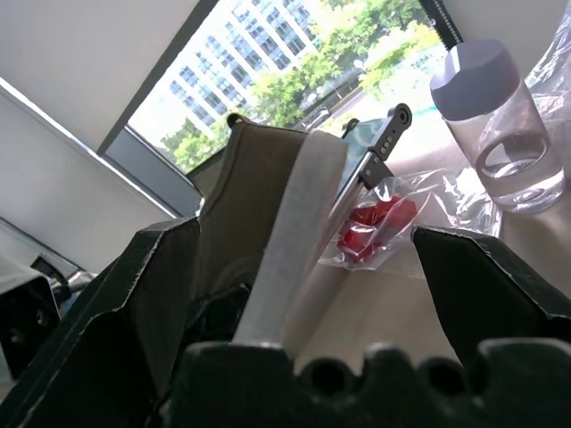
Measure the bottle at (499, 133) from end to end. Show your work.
Real span ≈ 15.7 cm
Opposite edges: (455, 46), (539, 210)
Apparent span = √((539 − 455)² + (210 − 46)²) = 184 px
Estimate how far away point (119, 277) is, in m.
0.063
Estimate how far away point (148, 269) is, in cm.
6.6
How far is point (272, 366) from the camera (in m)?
0.048
